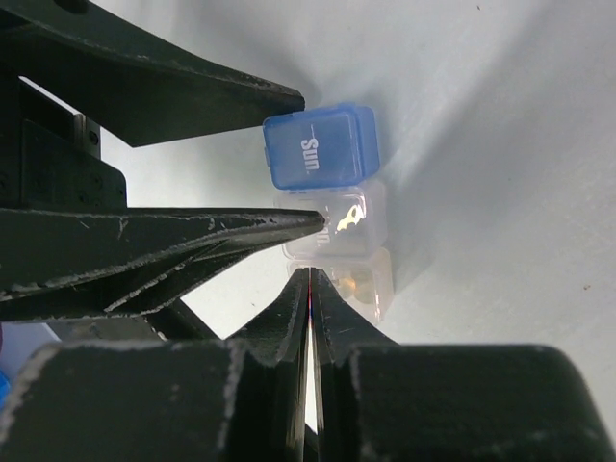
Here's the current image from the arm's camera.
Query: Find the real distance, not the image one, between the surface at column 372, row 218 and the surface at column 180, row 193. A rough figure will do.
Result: Roughly 12 centimetres
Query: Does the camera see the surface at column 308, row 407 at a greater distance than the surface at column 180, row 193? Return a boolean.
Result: False
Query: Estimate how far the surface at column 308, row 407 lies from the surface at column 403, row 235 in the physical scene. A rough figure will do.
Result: Roughly 8 centimetres
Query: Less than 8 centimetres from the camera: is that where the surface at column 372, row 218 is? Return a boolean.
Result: False
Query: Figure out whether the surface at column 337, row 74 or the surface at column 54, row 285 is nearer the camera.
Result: The surface at column 54, row 285
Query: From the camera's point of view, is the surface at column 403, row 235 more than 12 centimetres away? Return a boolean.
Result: True
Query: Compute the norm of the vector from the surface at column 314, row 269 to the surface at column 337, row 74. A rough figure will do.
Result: Roughly 7 centimetres
